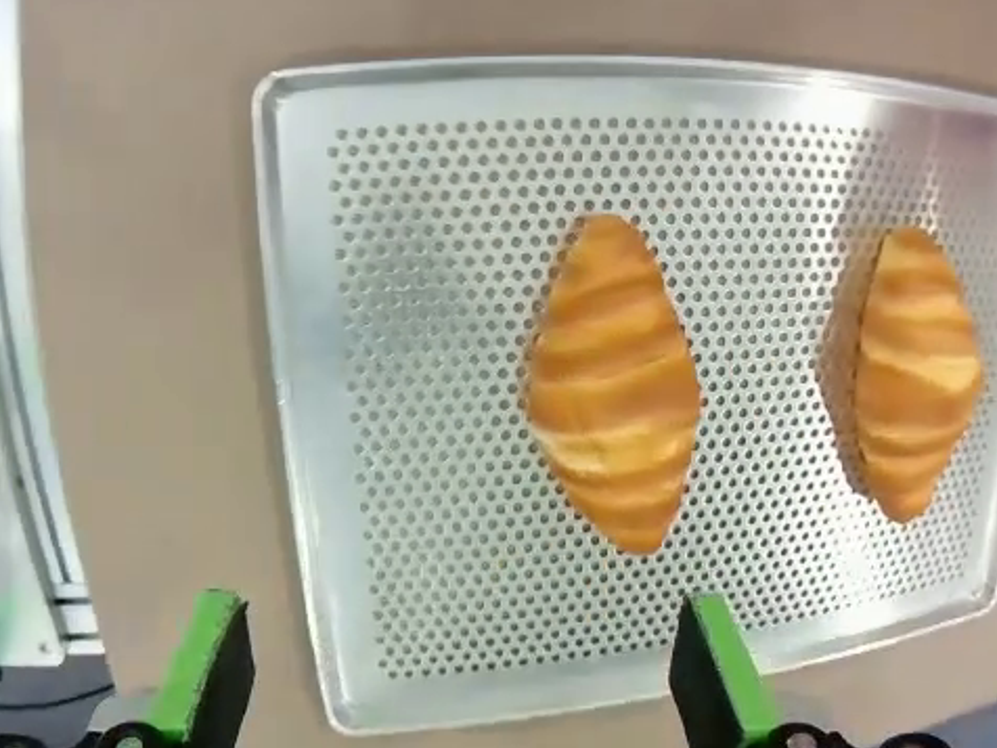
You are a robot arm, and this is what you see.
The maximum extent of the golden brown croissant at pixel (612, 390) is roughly 13.8 centimetres.
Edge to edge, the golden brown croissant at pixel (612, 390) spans 6.8 centimetres.
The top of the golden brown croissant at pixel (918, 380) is 5.3 centimetres above the table.
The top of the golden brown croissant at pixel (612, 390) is 5.0 centimetres above the table.
